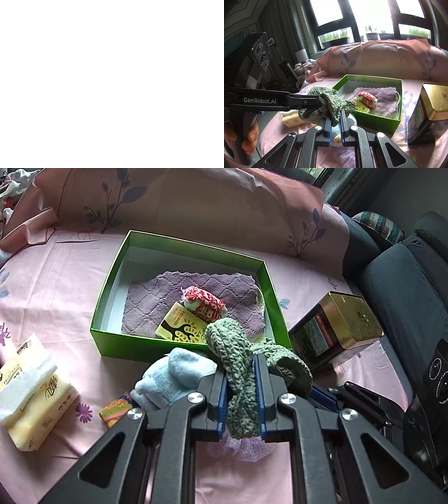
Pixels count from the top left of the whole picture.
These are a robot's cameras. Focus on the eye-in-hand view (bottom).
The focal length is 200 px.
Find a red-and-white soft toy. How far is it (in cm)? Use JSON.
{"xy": [204, 301], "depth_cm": 27.5}
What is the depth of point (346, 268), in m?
0.830
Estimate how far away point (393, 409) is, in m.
0.129
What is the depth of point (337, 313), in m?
0.275
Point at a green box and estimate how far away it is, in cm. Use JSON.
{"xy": [115, 278], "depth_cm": 25.6}
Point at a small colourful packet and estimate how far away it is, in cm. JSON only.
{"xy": [115, 411], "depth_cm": 16.9}
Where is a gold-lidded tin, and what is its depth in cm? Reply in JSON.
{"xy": [339, 324], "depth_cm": 27.1}
